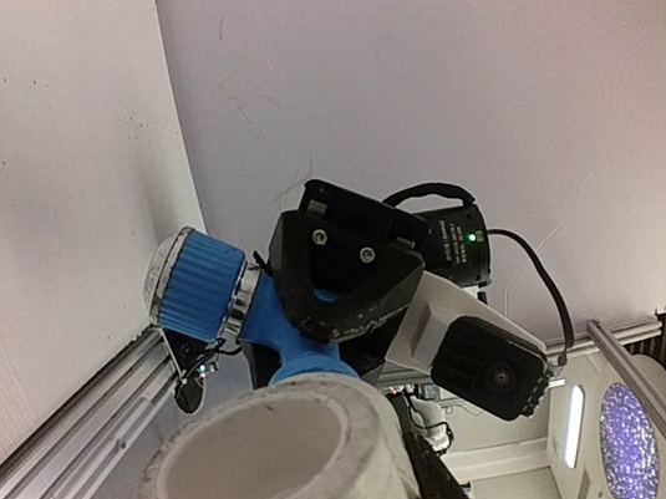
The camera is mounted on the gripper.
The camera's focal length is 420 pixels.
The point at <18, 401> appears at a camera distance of 317 mm.
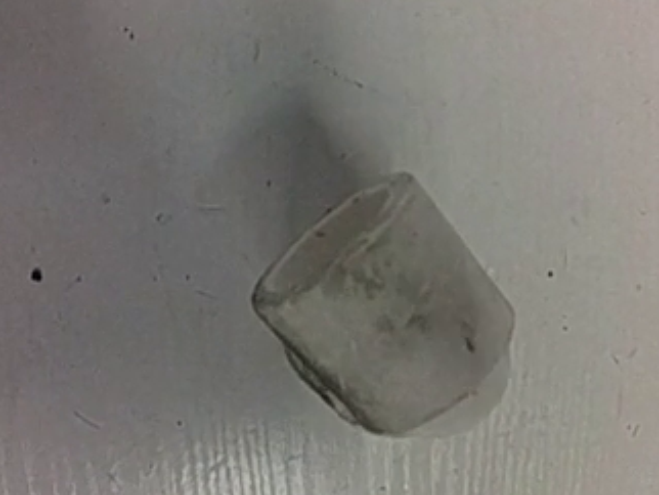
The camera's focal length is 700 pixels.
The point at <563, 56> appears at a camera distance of 171 mm.
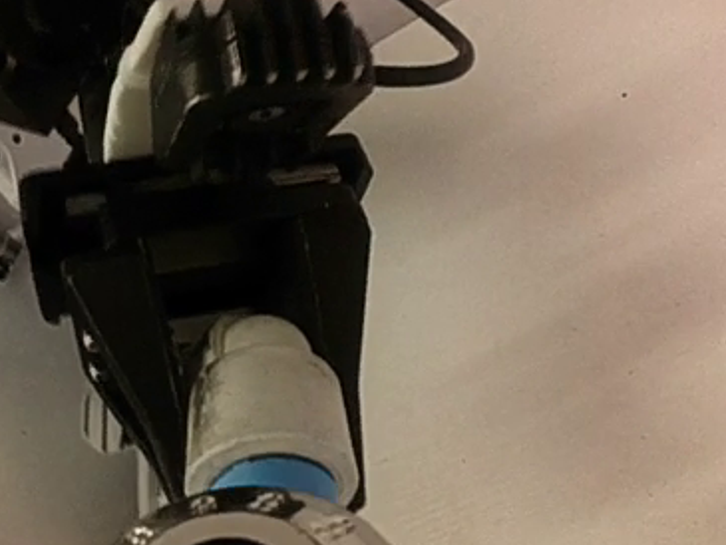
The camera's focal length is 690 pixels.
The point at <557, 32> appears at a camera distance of 511 mm.
